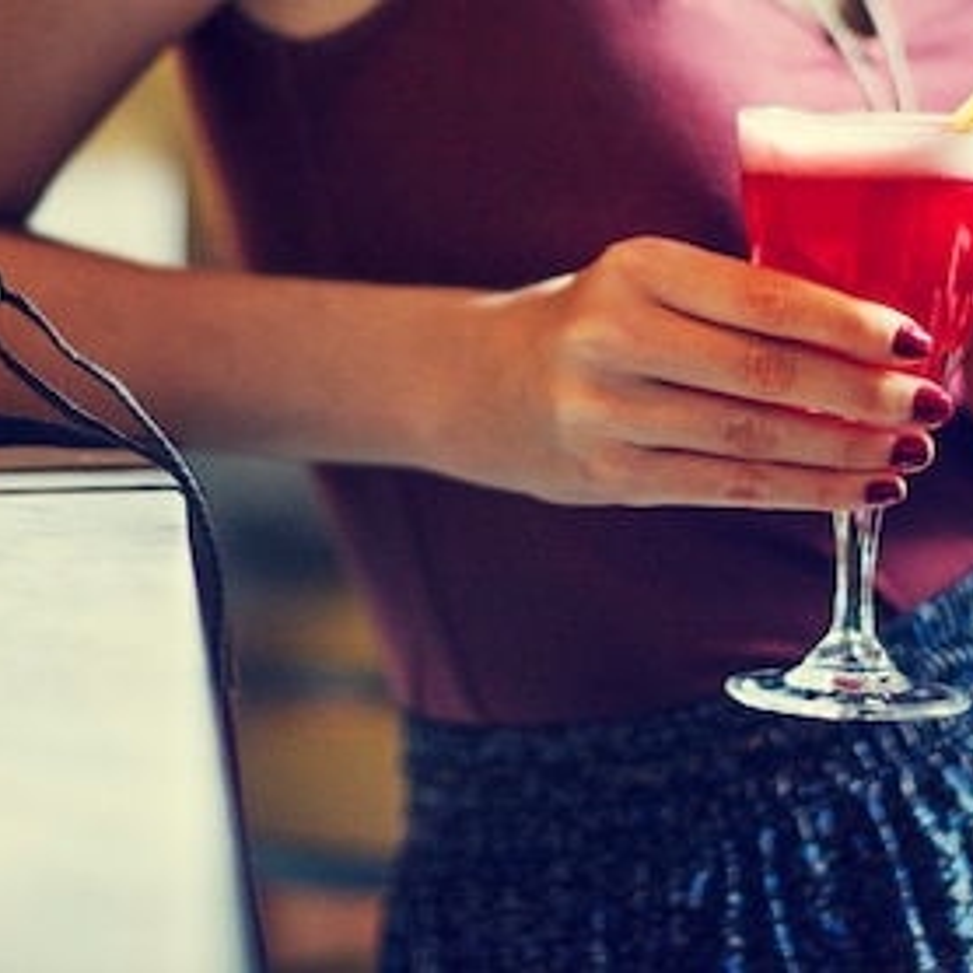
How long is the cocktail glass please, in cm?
around 16.9 cm
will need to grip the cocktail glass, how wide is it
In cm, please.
around 6.4 cm
